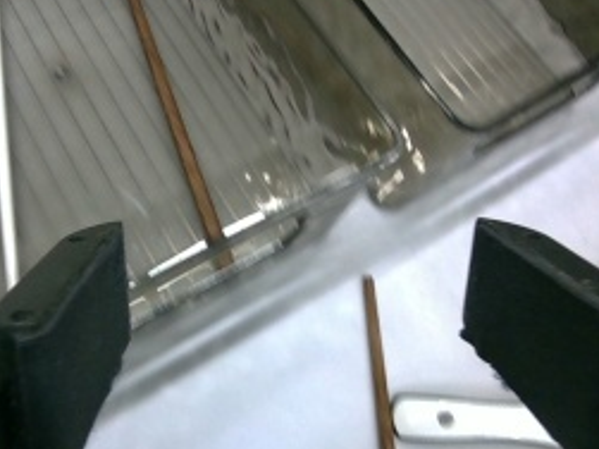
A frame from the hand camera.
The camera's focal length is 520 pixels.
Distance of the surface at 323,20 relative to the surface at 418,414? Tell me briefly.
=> Around 16.6 centimeters, point to point.
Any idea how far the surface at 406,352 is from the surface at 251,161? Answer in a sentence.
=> It's about 11.1 centimeters.
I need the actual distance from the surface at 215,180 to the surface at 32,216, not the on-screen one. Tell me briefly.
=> About 8.1 centimeters, straight-line.
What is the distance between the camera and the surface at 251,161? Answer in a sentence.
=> It's about 24.5 centimeters away.
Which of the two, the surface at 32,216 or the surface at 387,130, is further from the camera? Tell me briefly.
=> The surface at 32,216, I'd say.
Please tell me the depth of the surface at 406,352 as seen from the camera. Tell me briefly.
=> Depth: 23.0 centimeters.
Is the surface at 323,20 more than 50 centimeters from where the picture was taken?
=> Nope
